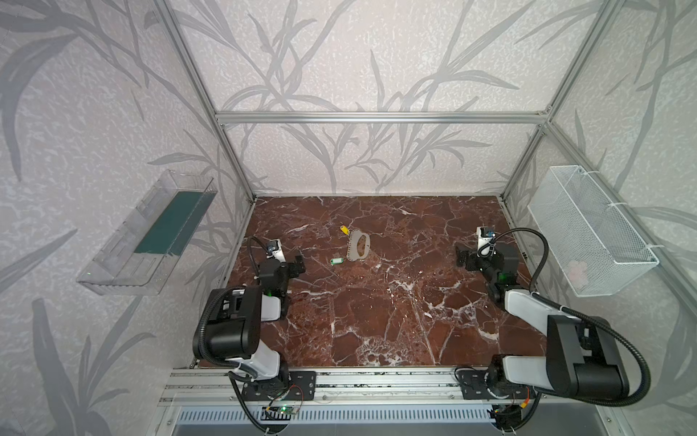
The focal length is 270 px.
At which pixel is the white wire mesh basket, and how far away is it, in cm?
(592, 257), 78.4 cm
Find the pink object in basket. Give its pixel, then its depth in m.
(576, 271), 0.747 m
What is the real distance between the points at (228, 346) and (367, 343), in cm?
48.1
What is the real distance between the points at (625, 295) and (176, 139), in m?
1.34
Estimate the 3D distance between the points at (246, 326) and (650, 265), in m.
0.87
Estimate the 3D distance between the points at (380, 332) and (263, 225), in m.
0.65
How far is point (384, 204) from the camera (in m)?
1.21
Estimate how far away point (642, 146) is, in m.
0.67
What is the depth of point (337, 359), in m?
0.80
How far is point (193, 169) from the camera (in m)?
0.88
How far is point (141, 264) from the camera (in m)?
0.63
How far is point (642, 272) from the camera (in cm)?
62.8
